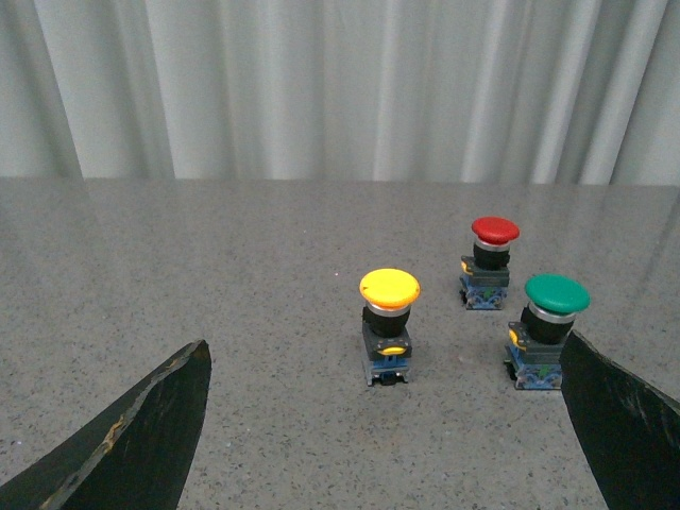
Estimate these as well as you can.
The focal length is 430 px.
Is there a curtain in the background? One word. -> Yes
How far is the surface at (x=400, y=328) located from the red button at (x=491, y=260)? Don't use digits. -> one hundred twenty-three millimetres
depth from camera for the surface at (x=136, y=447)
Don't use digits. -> sixty-nine millimetres
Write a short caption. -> Three colorful push buttons on a grey tabletop.
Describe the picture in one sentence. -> Three push buttons with yellow, red and green caps stand on a speckled grey surface in front of a pale curtain, with dark gripper fingers at the lower left and right edges.
